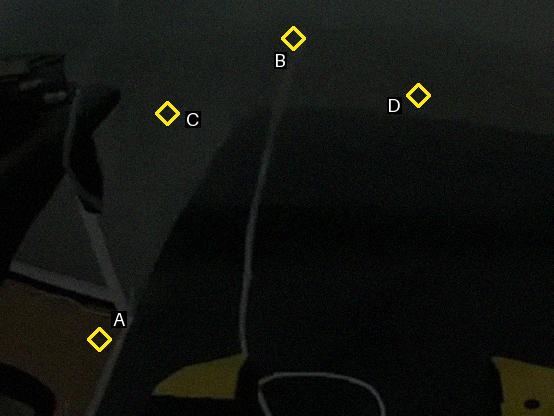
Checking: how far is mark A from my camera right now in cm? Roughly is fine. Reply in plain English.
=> The camera depth at mark A is 122 centimeters.
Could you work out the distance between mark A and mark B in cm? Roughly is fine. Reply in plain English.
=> The straight-line distance between mark A and mark B is 111 centimeters.
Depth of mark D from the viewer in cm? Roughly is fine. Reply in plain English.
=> Mark D sits 72 centimeters from the camera.
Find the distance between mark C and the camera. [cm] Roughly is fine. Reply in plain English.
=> The camera depth at mark C is 84 centimeters.
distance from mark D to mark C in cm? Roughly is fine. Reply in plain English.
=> The direct distance between mark D and mark C works out to 53 centimeters.
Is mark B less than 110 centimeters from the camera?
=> yep
